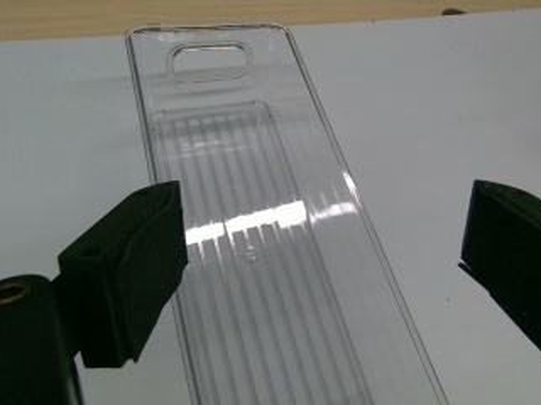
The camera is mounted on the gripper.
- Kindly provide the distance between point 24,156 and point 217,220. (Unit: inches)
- about 5.1 in
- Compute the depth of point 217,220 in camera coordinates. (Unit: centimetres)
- about 25.0 cm
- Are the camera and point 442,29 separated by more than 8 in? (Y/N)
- Y
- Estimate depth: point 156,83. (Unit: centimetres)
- about 29.2 cm
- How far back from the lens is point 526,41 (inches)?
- about 15.8 in
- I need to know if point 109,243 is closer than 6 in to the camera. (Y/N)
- Y
